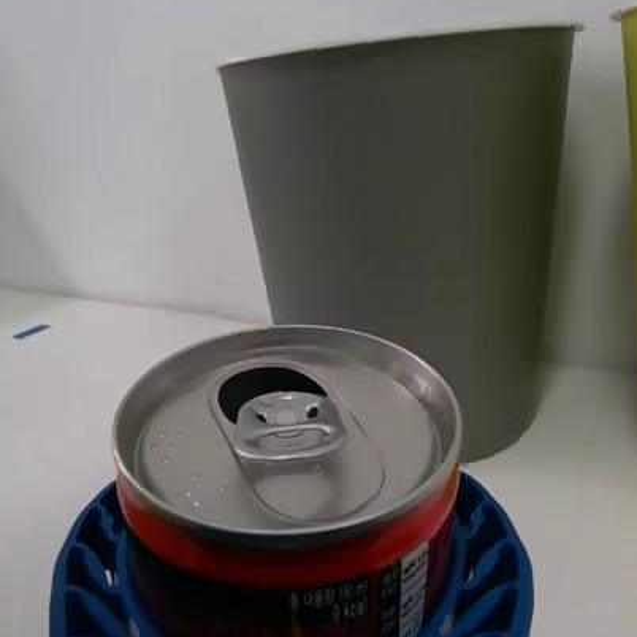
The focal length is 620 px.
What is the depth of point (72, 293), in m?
0.771
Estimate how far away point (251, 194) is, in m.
0.352
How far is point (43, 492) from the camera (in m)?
0.365
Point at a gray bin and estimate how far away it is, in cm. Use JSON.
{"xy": [433, 198], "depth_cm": 29.1}
